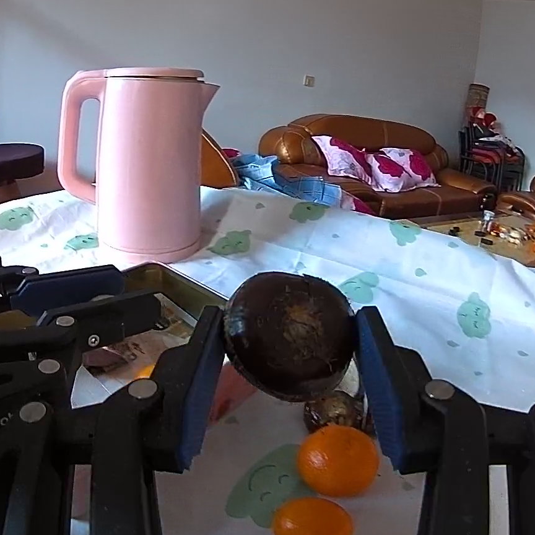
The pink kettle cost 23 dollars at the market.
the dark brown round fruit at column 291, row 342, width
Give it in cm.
Approximately 4.0 centimetres
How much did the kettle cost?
23 dollars
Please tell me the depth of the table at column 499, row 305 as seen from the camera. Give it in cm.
Approximately 39.2 centimetres
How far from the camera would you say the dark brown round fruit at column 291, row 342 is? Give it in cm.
Approximately 10.4 centimetres
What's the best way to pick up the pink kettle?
Hold it firmly by its handle and keep it upright in case there is hot water inside.
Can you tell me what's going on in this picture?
A black gripper holds a dark round item above a table with a patterned cloth, with a pink kettle and orange fruits nearby and a brown leather sofa in the background.
